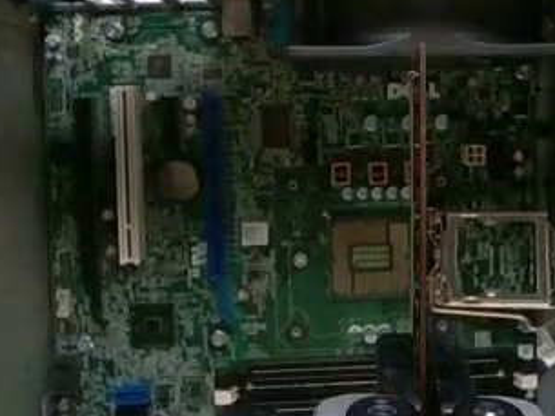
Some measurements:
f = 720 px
How far from the camera would you say pixel (62, 22) is (cm)? Tell me briefly.
36.1 centimeters.
Tell me how far into the scene pixel (281, 177) sits, measured from the camera. [cm] Tell me briefly.
Close to 36.5 centimeters.
Estimate the camera's range to pixel (50, 375). [cm] Tell me briefly.
Roughly 37.8 centimeters from the viewpoint.
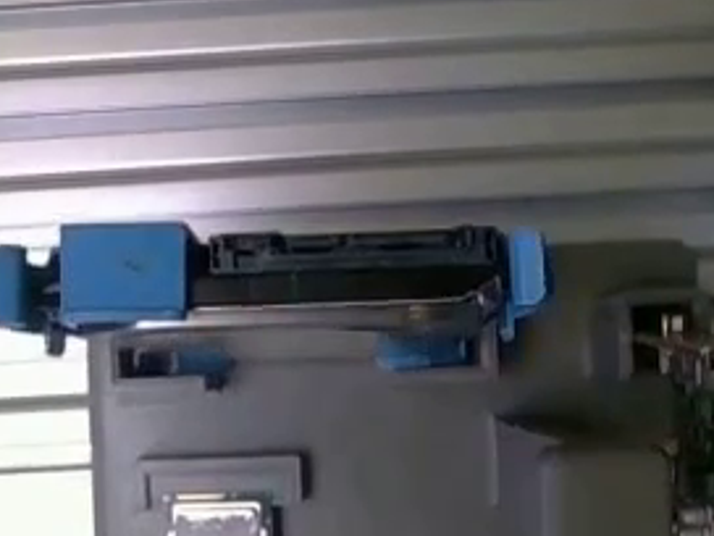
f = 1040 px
How far from the camera would you say pixel (444, 172) is (cm)? Tell me briefly.
37.9 centimeters.
Tell me how far into the scene pixel (434, 524) sits, measured from the camera. [cm] Tell me briefly.
Close to 35.9 centimeters.
Estimate the camera's range to pixel (135, 374). [cm] Tell me briefly.
Roughly 33.0 centimeters from the viewpoint.
